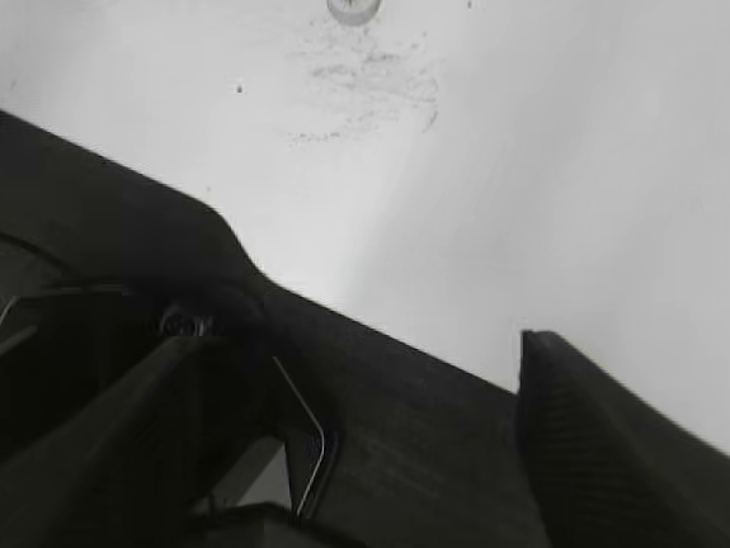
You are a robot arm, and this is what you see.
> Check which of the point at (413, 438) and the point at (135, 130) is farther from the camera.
The point at (413, 438).
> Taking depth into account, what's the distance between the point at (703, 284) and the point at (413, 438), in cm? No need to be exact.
73 centimeters.
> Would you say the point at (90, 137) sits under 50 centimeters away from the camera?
Yes.
